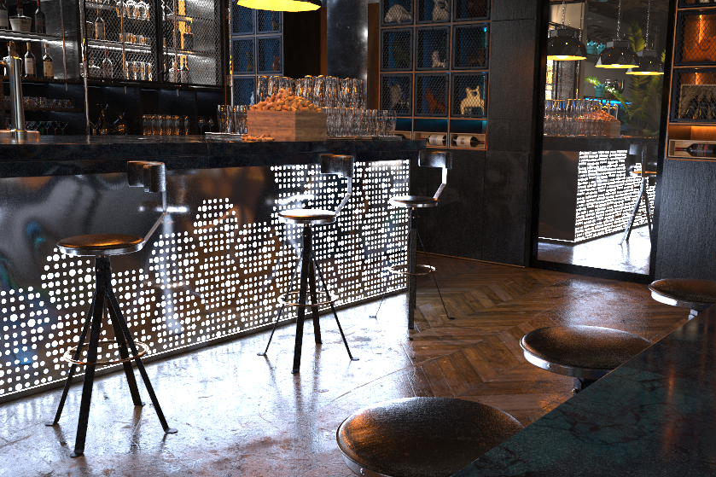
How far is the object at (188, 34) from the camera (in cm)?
764.2
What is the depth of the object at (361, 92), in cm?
542.7
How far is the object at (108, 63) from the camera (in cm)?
697.5
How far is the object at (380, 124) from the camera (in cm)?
561.0
